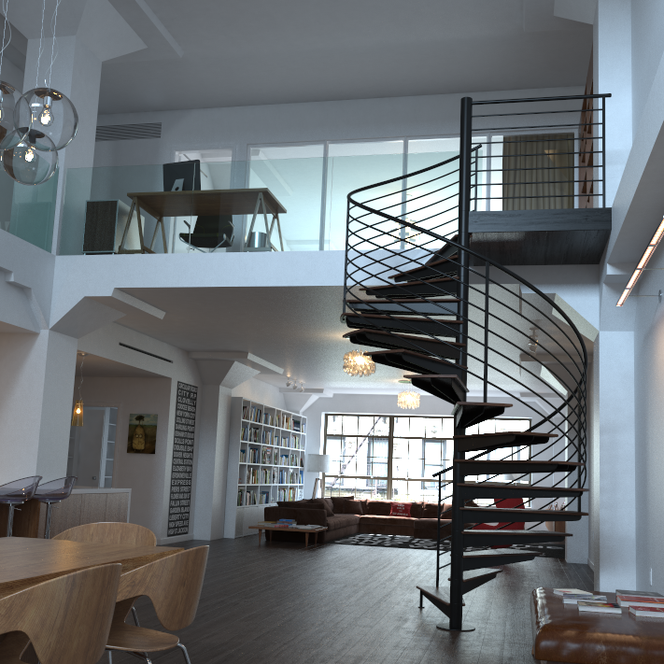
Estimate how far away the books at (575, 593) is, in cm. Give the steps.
Edges: (553, 592), (591, 593)
Real size: about 24.4 cm
Apparent size = sqrt((591 - 553)^2 + (593 - 592)^2) = 38 px
Focal length: about 830 px
Depth = focal length * real size / apparent size = 830 * 24.4 / 38 = 532.9 cm
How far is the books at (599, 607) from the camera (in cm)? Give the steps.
Edges: (577, 606), (621, 609)
Real size: about 24.4 cm
Apparent size = sqrt((621 - 577)^2 + (609 - 606)^2) = 44 px
Depth = focal length * real size / apparent size = 830 * 24.4 / 44 = 460.3 cm
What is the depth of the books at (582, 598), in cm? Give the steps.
Edges: (563, 598), (606, 598)
Real size: about 25.9 cm
Apparent size = 606 - 563 = 43 px
Depth = focal length * real size / apparent size = 830 * 25.9 / 43 = 499.9 cm
